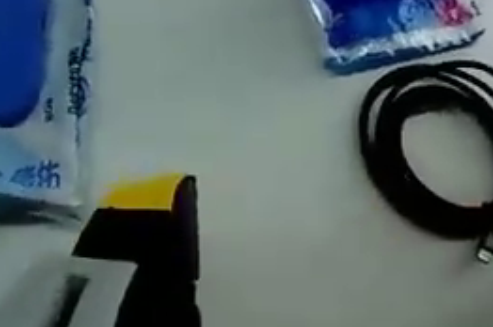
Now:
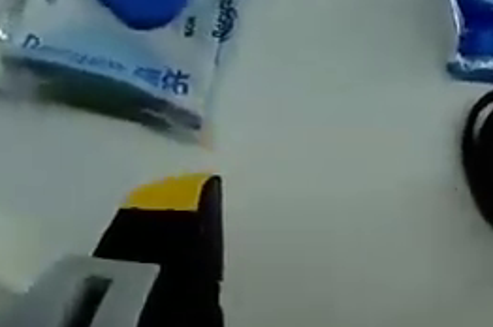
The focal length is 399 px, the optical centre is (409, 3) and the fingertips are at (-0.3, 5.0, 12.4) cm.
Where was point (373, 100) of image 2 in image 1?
[247, 126]
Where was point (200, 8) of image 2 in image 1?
[55, 85]
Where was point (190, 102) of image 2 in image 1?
[63, 194]
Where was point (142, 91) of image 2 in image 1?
[18, 198]
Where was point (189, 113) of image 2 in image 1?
[63, 206]
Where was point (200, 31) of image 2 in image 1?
[58, 111]
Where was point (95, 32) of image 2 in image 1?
out of view
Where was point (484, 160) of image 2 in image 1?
[388, 156]
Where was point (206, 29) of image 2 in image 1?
[62, 107]
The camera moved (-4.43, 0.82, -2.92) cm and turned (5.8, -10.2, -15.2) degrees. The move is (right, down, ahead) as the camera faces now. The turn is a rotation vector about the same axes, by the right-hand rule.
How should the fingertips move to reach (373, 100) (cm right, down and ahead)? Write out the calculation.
Same point in image 1: (247, 126)
Lens distortion: too large to triangulate
Depth ≈ 21.6 cm
Right of the camera ≈ -2.0 cm
Down from the camera ≈ 5.4 cm
Offset = (right, down, depth) - fingertips = (-2.0, 5.4, 21.6) - (-0.3, 5.0, 12.4) = (-1.7, 0.4, 9.2) cm
If I closed now, would that point be between the fingertips? no
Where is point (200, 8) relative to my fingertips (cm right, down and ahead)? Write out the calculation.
Same point in image 1: (55, 85)
Lens distortion: too large to triangulate
Depth ≈ 18.9 cm
Right of the camera ≈ -11.0 cm
Down from the camera ≈ 0.3 cm
Offset = (right, down, depth) - fingertips = (-11.0, 0.3, 18.9) - (-0.3, 5.0, 12.4) = (-10.7, -4.7, 6.5) cm
If I closed now, would that point be between the fingertips? no
